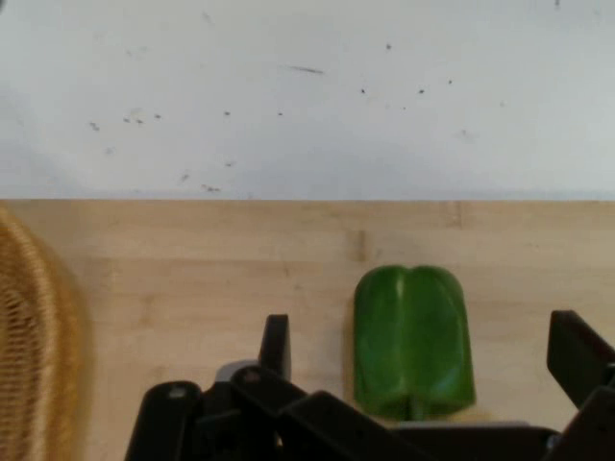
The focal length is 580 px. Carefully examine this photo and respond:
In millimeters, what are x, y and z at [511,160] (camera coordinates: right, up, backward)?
(140, 48, -402)

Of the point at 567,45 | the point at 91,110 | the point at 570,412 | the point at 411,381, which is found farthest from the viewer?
the point at 91,110

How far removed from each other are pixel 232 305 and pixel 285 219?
68 mm

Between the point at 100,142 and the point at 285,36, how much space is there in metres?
0.17

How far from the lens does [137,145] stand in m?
0.45

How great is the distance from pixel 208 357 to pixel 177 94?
0.697 ft

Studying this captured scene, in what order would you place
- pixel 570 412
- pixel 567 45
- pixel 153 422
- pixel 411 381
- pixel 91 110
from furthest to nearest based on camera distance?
pixel 91 110, pixel 567 45, pixel 570 412, pixel 411 381, pixel 153 422

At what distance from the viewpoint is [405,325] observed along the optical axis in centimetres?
29.9

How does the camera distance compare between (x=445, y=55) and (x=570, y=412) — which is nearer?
(x=570, y=412)

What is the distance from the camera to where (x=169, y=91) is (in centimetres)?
46.2

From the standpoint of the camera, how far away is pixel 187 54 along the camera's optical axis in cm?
47.2

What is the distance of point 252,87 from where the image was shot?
45.2 centimetres

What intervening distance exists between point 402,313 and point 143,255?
19.2 cm

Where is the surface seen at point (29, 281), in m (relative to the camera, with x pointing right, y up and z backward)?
(-0.184, -0.034, -0.389)

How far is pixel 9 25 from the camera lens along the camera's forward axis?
1.659ft

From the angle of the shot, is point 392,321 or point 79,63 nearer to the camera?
point 392,321

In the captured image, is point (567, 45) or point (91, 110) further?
point (91, 110)

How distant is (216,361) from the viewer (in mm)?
368

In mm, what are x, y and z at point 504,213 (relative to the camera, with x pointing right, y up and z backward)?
(127, 11, -378)

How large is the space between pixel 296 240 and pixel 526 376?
0.16m

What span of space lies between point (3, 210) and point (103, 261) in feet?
0.26

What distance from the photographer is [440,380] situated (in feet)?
0.94

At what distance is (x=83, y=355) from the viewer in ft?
1.25
